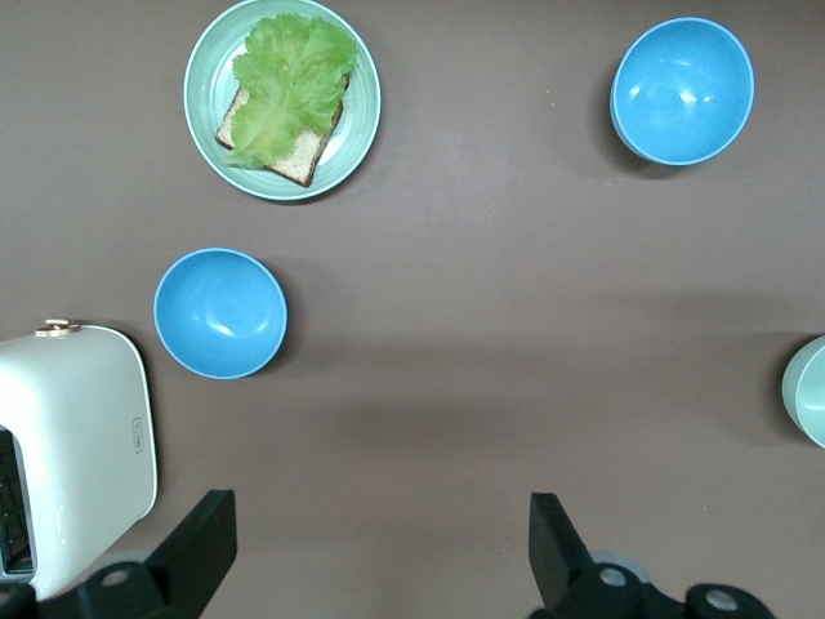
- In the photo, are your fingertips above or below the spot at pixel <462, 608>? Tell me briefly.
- In the photo, the fingertips are above the spot at pixel <462, 608>.
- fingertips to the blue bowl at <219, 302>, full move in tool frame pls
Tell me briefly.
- 20.4 cm left, 4.3 cm up and 38.1 cm forward, gripper frame.
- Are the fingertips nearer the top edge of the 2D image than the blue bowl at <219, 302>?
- No.
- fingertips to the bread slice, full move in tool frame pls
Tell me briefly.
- 11.1 cm left, 18.6 cm up and 36.7 cm forward, gripper frame.
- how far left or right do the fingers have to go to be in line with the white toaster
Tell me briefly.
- 29.3 cm left, more or less.
